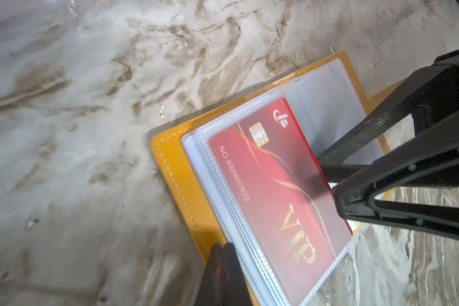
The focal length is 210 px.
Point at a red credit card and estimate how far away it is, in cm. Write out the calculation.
Location: (280, 190)
Edge pixels: (244, 118), (323, 273)
Size in pixels = sqrt((323 - 244)^2 + (273 - 118)^2) = 174 px
Real size: about 8.3 cm
Distance from the camera = focal length * real size / size in pixels = 210 * 8.3 / 174 = 10.0 cm
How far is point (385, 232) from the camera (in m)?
0.151
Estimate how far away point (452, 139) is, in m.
0.076
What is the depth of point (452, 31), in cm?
27.5
